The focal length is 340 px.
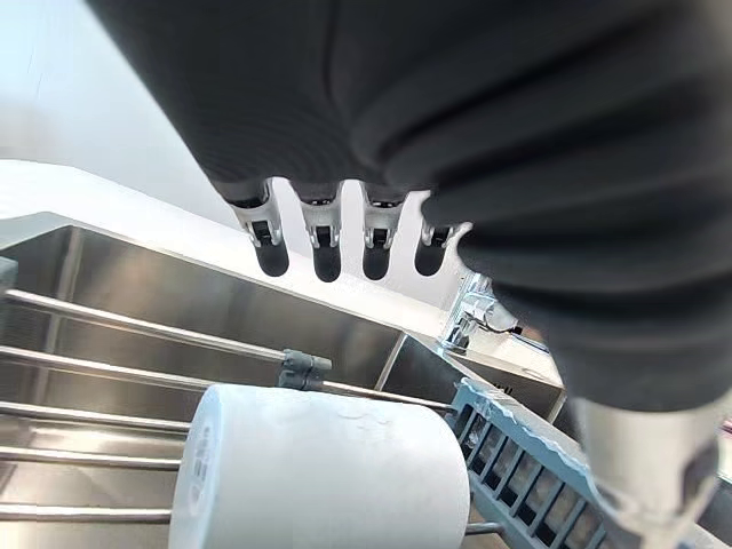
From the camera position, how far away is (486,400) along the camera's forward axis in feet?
1.010

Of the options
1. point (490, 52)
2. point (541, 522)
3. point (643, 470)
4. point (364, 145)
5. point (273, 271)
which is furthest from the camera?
point (541, 522)

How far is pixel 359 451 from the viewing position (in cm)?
13.7

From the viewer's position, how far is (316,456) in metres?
0.126

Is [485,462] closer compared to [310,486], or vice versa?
[310,486]

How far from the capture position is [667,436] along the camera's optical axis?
7.9cm

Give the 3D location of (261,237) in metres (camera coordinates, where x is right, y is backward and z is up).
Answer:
(-0.046, -0.137, 0.019)

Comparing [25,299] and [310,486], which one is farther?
[25,299]

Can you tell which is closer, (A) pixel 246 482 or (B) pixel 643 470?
(B) pixel 643 470

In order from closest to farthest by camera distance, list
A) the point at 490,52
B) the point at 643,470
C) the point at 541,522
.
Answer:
the point at 490,52, the point at 643,470, the point at 541,522

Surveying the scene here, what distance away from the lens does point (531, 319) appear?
6.9 centimetres

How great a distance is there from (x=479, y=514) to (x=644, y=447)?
0.251m

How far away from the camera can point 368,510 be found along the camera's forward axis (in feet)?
0.420

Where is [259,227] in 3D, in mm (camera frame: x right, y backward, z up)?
(-45, -131, 22)

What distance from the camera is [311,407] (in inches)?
5.71

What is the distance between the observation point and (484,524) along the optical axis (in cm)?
26.3

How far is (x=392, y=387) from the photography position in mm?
452

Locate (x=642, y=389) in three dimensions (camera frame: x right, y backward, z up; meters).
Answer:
(0.048, -0.063, -0.019)

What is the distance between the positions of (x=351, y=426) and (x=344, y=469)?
0.062 feet

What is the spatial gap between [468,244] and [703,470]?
0.085 m

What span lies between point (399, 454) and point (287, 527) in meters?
0.051

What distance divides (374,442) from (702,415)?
10.6cm

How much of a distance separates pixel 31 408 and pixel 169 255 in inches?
6.19
